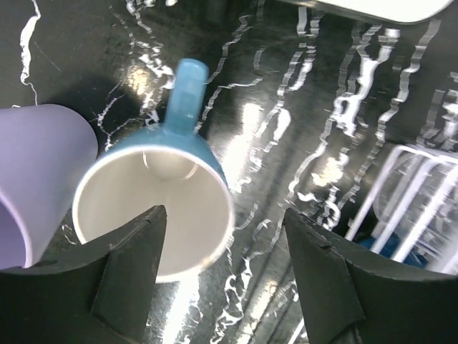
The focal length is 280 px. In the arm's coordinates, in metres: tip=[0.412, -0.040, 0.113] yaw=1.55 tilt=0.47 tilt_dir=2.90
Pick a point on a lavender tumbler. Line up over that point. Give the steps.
Lavender tumbler: pixel (36, 165)
Spot straight below the gripper: (226, 210)
Offset right in the picture ≈ -0.092 m
Offset up in the picture ≈ 0.027 m
Picture right, in the arm's axes = (cos(yaw), sin(yaw)) = (cos(1.55), sin(1.55)) = (0.021, 1.000)
Picture up, in the arm's axes = (-sin(yaw), cos(yaw)) = (-1.000, 0.021)
Move = offset right × picture right + offset up × picture up = -0.092 × (0.021, 1.000) + 0.027 × (-1.000, 0.021) = (-0.029, -0.091) m
New position = tip + move = (0.412, -0.040) + (-0.029, -0.091) = (0.383, -0.131) m
Length of the move = √((-0.029)² + (-0.091)²) = 0.096 m
Already lined up (within 0.02 m)? 0.096 ≥ 0.02, so no
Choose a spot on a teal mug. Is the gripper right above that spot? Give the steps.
Teal mug: pixel (172, 197)
Spot straight below the gripper: (226, 210)
Offset right in the picture ≈ -0.036 m
Offset up in the picture ≈ -0.033 m, ignoring height (the point only appears above the landing spot because of the viewpoint)
Picture right, in the arm's axes = (cos(yaw), sin(yaw)) = (cos(1.55), sin(1.55)) = (0.021, 1.000)
Picture up, in the arm's axes = (-sin(yaw), cos(yaw)) = (-1.000, 0.021)
Move = offset right × picture right + offset up × picture up = -0.036 × (0.021, 1.000) + (-0.033) × (-1.000, 0.021) = (0.032, -0.037) m
New position = tip + move = (0.412, -0.040) + (0.032, -0.037) = (0.444, -0.077) m
Length of the move = √(0.032² + (-0.037)²) = 0.049 m
Lined up (within 0.02 m)? 0.049 ≥ 0.02, so no
